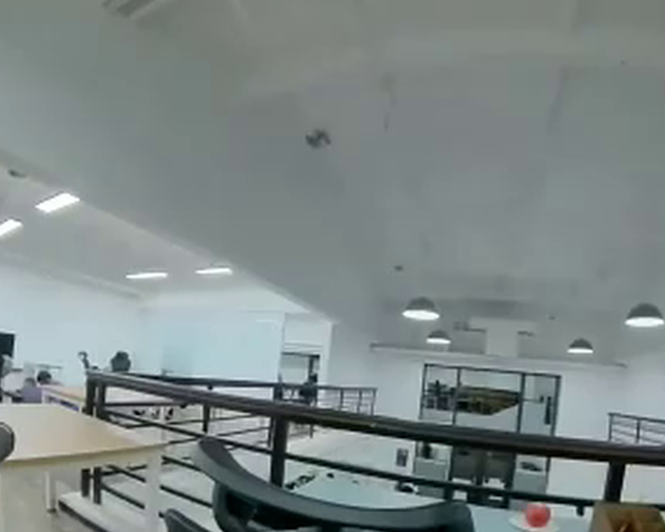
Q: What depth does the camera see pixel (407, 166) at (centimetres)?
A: Roughly 437 cm.
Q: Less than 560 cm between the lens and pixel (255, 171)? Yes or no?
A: yes
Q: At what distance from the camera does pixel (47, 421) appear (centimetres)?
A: That's 151 cm.
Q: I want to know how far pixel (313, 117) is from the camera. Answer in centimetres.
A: About 379 cm from the camera.
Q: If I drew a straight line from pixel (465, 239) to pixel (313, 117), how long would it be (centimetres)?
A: About 322 cm apart.
